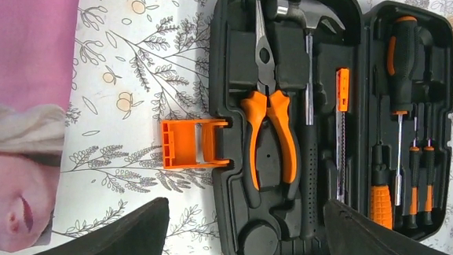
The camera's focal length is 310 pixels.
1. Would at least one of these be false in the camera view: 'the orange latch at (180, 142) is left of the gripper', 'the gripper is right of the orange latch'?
no
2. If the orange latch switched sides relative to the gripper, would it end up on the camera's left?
no
